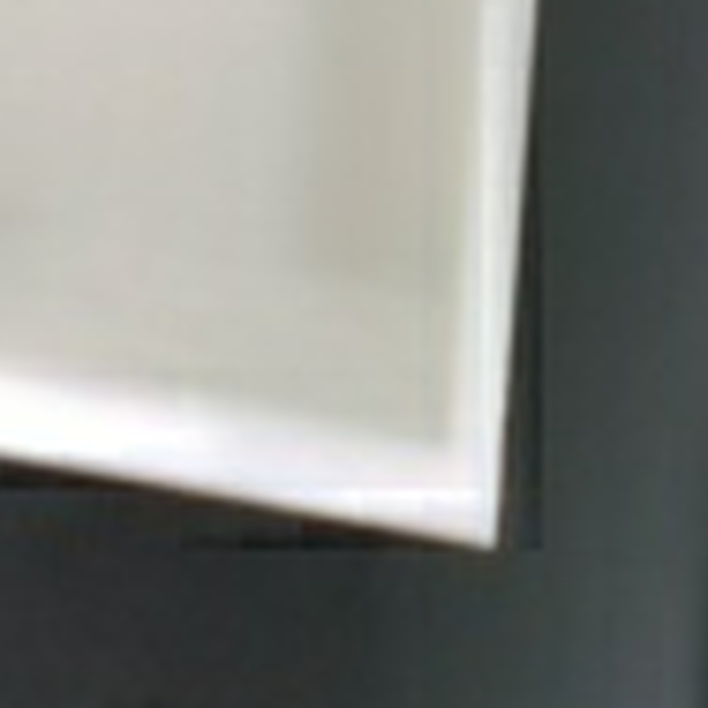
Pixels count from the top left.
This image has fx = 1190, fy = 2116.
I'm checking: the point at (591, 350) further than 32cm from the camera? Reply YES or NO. NO.
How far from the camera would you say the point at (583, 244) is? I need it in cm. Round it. 21cm.
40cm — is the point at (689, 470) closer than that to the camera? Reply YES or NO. YES.
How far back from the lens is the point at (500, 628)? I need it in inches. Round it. 9in.
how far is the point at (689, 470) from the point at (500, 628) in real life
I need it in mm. 39mm.
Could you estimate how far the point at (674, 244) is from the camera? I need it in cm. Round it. 21cm.
